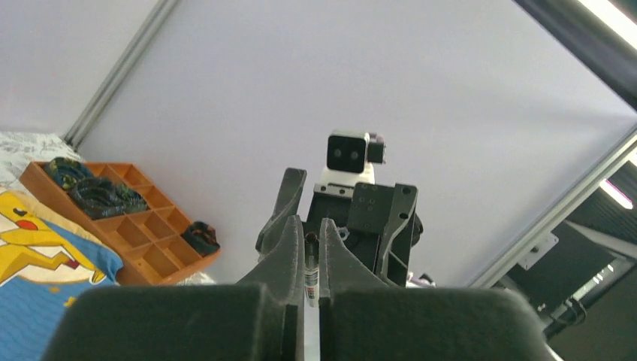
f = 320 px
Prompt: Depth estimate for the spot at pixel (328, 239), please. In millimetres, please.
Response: 113

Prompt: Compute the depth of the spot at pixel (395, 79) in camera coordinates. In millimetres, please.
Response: 756

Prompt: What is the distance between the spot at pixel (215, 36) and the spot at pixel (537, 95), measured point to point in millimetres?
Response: 775

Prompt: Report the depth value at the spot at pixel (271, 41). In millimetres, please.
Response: 789

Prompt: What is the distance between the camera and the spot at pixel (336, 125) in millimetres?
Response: 791

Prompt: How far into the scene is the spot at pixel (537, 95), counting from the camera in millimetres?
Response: 716

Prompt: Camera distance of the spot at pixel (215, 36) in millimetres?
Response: 806

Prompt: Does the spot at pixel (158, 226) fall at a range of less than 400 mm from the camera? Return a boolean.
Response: false

